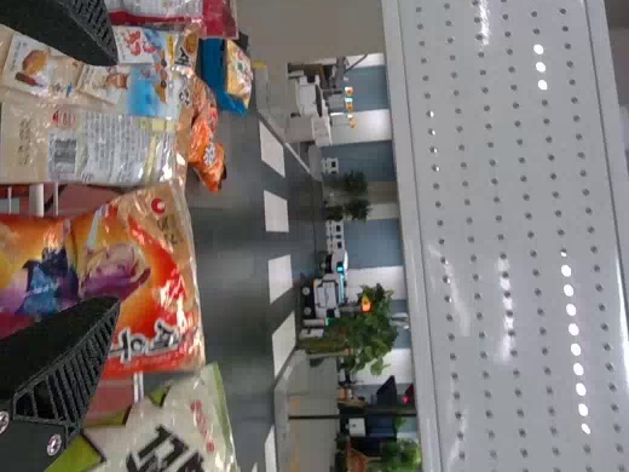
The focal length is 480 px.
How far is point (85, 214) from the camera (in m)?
0.38
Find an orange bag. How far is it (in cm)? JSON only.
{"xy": [94, 266], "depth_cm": 35.8}
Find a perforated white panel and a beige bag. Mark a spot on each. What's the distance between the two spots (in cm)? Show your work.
Perforated white panel: pixel (507, 182), depth ≈ 40.0 cm
Beige bag: pixel (58, 122), depth ≈ 36.4 cm
Gap across the image ≈ 36.2 cm
Depth gap = 40.0 - 36.4 = 3.6 cm
Straight-line distance = √(gap across the image² + depth gap²) = √(36.2² + 3.6²) = 36.4 cm
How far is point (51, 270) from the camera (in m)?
0.34
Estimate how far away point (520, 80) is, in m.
0.41
